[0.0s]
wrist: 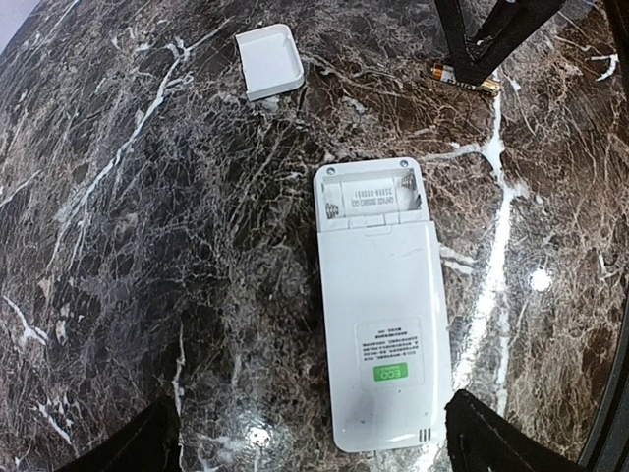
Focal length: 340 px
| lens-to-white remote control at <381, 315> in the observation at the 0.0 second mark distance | 5.5 inches. |
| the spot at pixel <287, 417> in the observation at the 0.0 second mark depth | 5.9 inches. |
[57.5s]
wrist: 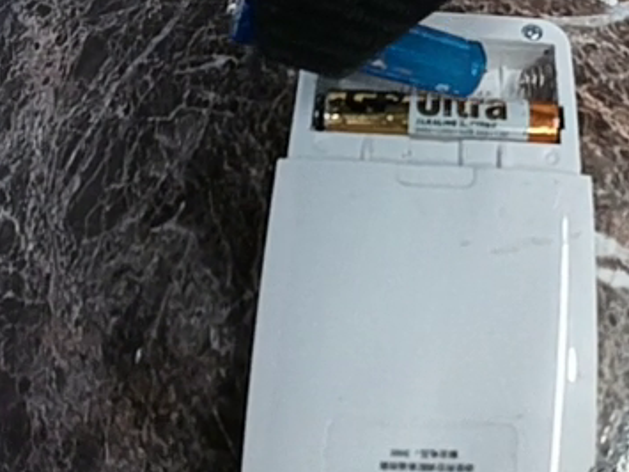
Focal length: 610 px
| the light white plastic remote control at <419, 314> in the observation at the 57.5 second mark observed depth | 3.6 inches. |
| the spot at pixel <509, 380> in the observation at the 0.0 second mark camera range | 5.5 inches. |
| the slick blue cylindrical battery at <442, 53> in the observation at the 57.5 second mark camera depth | 3.8 inches. |
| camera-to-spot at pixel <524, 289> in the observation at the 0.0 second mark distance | 5.8 inches. |
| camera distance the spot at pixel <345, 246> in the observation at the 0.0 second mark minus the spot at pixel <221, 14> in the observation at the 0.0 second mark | -2.7 inches. |
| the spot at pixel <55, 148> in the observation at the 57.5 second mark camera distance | 5.1 inches. |
